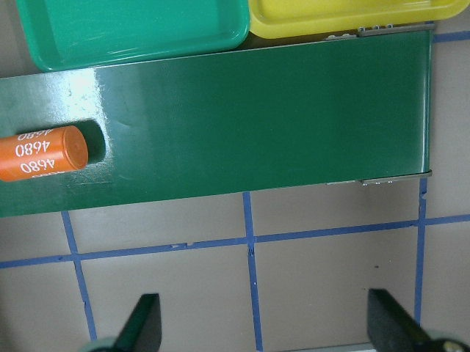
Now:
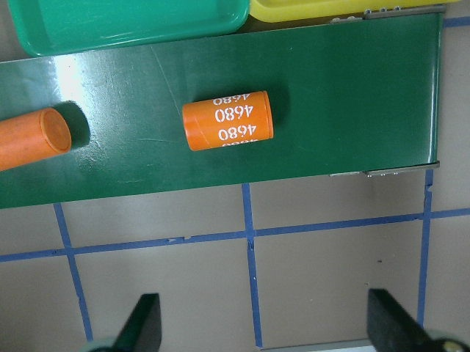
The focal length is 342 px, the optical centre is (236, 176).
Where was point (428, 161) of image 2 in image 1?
[421, 171]
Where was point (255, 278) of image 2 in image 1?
[255, 283]
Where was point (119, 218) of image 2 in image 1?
[124, 225]
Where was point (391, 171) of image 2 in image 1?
[385, 179]
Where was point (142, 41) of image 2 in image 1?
[148, 57]
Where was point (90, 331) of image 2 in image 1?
[95, 335]
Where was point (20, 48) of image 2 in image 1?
[32, 63]
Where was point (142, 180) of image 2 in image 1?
[148, 189]
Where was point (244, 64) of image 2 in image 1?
[246, 79]
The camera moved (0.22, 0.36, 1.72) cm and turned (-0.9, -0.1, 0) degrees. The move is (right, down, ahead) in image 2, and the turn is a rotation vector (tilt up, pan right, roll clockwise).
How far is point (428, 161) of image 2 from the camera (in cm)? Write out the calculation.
In image 1: (421, 171)
Lens distortion: small
Corrected for the turn = (421, 171) rotated by (0.9, 0.1, 0) degrees = (422, 166)
Disparity in x = 422 - 428 = -6 px, too small to triangulate
Estimated depth: about 36.0 cm
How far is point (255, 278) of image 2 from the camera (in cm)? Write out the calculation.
In image 1: (255, 283)
Lens distortion: small
Corrected for the turn = (255, 283) rotated by (0.9, 0.1, 0) degrees = (256, 277)
Disparity in x = 256 - 255 = 1 px, too small to triangulate
Estimated depth: about 47.9 cm
